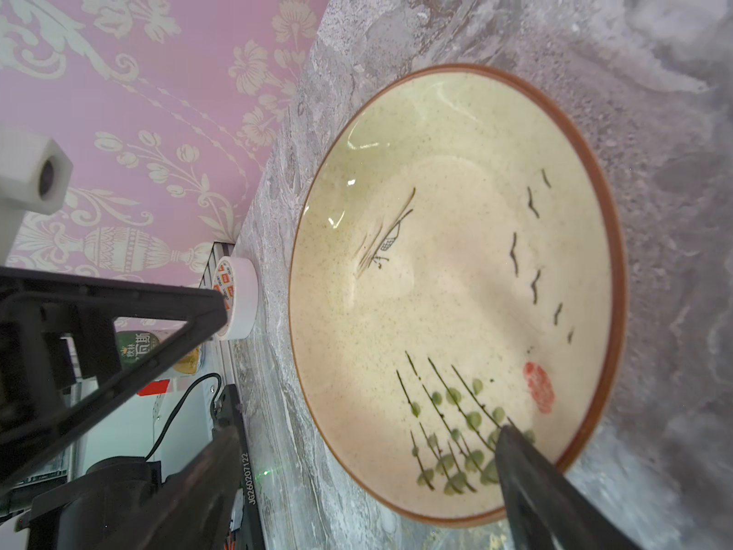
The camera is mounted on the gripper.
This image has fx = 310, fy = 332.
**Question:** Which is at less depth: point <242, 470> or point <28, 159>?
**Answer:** Measured from the camera, the closer of point <242, 470> and point <28, 159> is point <28, 159>.

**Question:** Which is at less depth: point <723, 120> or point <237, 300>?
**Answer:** Measured from the camera, the closer of point <723, 120> and point <237, 300> is point <723, 120>.

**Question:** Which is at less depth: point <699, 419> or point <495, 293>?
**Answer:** Measured from the camera, the closer of point <699, 419> and point <495, 293> is point <699, 419>.

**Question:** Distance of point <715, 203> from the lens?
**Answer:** Point <715, 203> is at a depth of 0.089 m.

